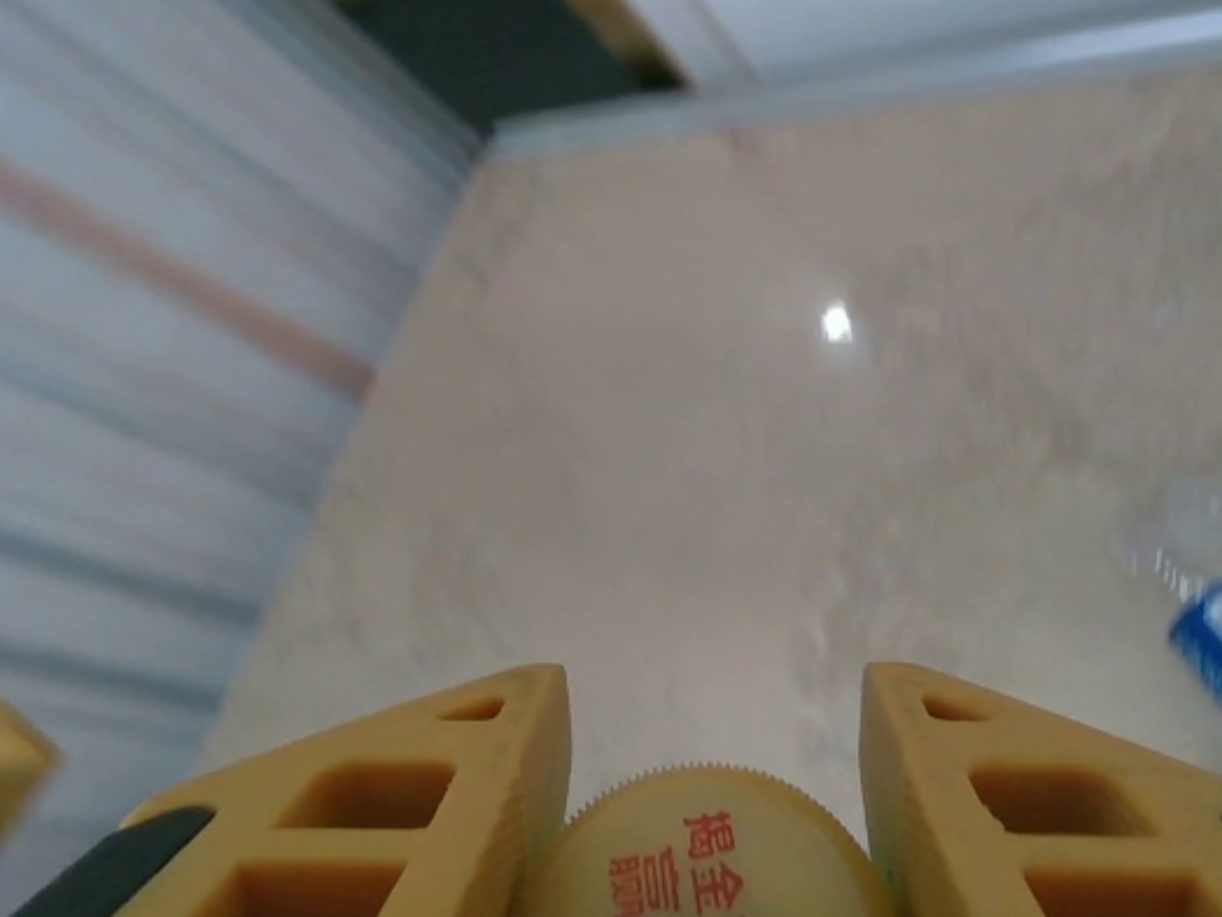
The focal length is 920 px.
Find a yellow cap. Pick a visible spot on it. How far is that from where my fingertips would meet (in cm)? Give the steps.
Where the fingertips would meet: at (717, 706), depth: about 9.4 cm
Yellow cap: at (712, 852), depth: about 7.1 cm
Forward = object depth - fingertip depth = 7.1 - 9.4 = -2.3 cm
Right of the fingertips: about -0.1 cm
Down from the fingertips: about 0.3 cm
Straight-line distance = sqrt(forward^2 + right^2 + down^2) = sqrt((-2.3)^2 + (-0.1)^2 + 0.3^2) = 2.3 cm
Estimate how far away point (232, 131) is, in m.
0.758
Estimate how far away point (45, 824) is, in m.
0.684
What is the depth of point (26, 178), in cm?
65.1
